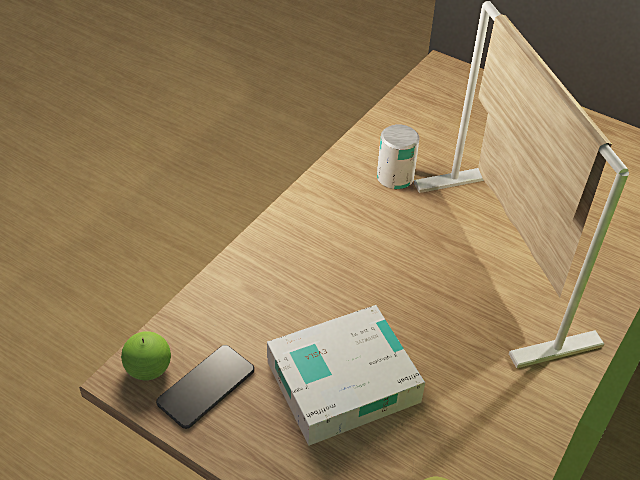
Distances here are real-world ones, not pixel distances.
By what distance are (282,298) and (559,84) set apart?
580mm

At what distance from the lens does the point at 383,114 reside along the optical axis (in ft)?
6.068

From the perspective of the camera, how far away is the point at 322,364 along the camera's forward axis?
1.320 metres

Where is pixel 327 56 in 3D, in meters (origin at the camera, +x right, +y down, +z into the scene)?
(0.027, -0.668, 3.104)

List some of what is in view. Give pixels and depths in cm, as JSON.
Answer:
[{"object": "box", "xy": [344, 374], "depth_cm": 130.8}, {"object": "can", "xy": [397, 156], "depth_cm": 161.9}]

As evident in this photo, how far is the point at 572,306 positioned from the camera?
1.325 metres

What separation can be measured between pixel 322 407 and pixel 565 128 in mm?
541

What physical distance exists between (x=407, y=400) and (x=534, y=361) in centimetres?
23.3

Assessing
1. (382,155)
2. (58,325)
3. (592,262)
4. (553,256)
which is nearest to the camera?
(592,262)

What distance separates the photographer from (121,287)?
2318mm

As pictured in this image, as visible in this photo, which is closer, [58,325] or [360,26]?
[58,325]

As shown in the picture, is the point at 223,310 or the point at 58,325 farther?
the point at 58,325

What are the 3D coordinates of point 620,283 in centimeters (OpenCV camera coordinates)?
(53.9, 7.8, 152.8)

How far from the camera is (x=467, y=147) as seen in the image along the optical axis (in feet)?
5.839

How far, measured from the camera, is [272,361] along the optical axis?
4.430 feet

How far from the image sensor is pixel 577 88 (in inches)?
73.50

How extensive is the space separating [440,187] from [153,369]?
0.686 metres

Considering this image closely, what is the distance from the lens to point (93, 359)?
2151mm
